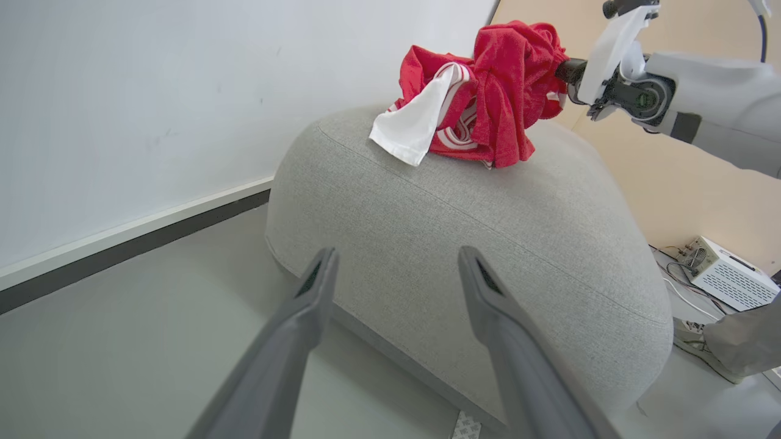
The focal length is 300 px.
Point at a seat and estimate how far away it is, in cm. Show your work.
Location: (488, 244)
Endpoints: (311, 124), (659, 373)
Span in the image = sqrt((659 - 311)^2 + (373 - 124)^2) = 428 px
True span ≈ 51.4 cm
Distance from the camera = focal length * true span / span in the image = 300 * 51.4 / 428 = 36.0 cm
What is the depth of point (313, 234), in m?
0.41
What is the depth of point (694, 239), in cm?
129.5
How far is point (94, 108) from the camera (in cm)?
35.2
